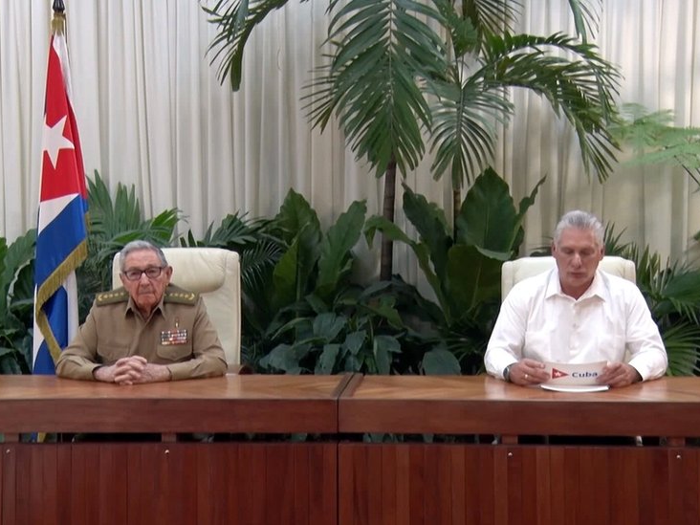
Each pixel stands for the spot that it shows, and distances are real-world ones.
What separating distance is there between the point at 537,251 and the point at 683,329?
0.82 metres

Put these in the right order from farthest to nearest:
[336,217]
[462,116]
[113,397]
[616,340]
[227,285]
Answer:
[336,217], [462,116], [227,285], [616,340], [113,397]

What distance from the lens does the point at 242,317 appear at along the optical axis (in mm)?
4401

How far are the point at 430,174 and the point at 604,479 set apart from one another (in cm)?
277

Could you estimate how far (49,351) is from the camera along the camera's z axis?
3.83 m

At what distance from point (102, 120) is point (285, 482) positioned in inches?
129

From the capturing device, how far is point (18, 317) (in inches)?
170

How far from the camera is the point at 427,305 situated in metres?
4.23

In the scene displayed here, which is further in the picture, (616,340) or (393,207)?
(393,207)

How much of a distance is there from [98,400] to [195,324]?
0.68 metres

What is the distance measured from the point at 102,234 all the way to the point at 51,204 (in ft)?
2.11

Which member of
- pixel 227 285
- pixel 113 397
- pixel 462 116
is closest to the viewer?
pixel 113 397

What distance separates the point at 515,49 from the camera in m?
4.14

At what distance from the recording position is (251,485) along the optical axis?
2145 millimetres

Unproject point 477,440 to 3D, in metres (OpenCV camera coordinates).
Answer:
(0.36, 0.50, 2.26)

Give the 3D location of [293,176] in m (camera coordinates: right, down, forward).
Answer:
(-0.33, -0.50, 4.74)

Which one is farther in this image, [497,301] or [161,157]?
[161,157]

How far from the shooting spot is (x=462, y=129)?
3946 millimetres

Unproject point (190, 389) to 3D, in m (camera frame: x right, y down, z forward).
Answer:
(-0.46, 0.37, 2.36)

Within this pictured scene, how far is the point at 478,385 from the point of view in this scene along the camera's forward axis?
2402 millimetres

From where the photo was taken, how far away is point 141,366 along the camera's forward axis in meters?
2.52

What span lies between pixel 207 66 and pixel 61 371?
2548 millimetres

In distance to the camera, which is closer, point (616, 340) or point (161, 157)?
point (616, 340)
